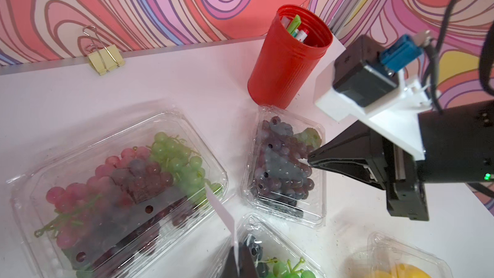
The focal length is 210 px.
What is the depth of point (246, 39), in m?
0.564
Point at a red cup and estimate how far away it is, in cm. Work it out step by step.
Pixel: (289, 58)
Edges: (262, 46), (311, 71)
Size in pixels = √((311 - 262)² + (71 - 46)²) = 55 px
Actual size ≈ 9.8 cm
Distance from the camera = focal length × actual size / size in pixels = 210 × 9.8 / 55 = 37.4 cm
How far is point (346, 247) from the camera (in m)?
0.351
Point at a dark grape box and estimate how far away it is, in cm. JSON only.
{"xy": [283, 186], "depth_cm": 29.7}
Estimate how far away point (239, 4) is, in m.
0.486
